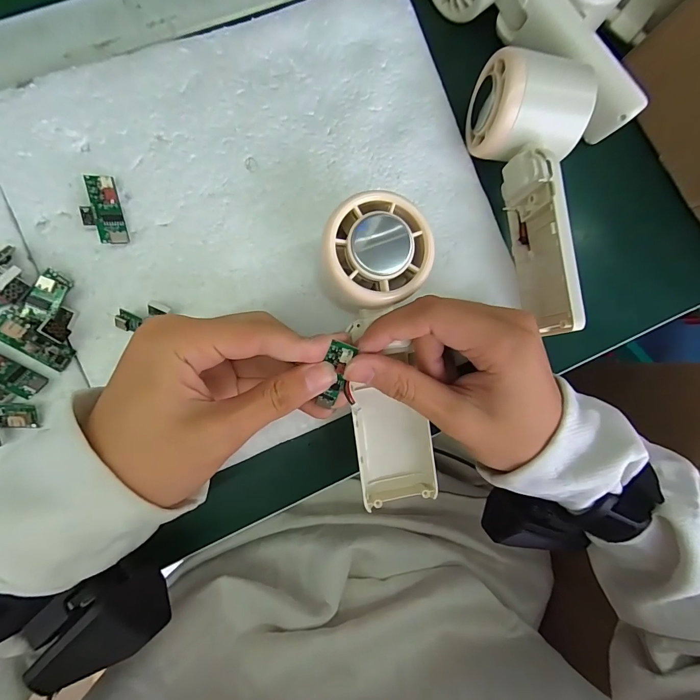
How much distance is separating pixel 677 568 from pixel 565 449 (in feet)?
0.33

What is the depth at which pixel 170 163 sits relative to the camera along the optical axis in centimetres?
22.5

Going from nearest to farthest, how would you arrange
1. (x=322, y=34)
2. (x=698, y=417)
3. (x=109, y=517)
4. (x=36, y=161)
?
1. (x=109, y=517)
2. (x=36, y=161)
3. (x=322, y=34)
4. (x=698, y=417)

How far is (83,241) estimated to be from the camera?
0.22 m

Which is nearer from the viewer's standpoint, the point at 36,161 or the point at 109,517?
the point at 109,517

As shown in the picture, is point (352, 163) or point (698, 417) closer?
point (352, 163)

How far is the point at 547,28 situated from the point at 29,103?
306mm

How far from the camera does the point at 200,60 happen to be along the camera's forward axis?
22.9 centimetres

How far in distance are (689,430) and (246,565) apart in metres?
0.38

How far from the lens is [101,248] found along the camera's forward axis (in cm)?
22.0

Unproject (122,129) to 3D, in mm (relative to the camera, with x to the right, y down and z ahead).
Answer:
(-134, -129, 222)

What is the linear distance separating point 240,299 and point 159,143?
10.4cm

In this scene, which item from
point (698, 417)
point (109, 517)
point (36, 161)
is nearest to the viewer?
point (109, 517)

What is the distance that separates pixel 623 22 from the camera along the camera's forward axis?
248 millimetres

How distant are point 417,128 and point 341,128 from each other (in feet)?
0.16

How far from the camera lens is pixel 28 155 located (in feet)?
0.71

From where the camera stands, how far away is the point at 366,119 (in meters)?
0.24

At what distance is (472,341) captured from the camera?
6.85 inches

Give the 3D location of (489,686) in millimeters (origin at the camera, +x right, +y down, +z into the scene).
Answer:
(90, 216, 244)

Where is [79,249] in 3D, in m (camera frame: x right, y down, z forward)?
(-0.156, -0.058, 0.218)

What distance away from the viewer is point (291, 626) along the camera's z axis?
27.3cm

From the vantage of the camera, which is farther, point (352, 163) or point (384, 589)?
point (384, 589)
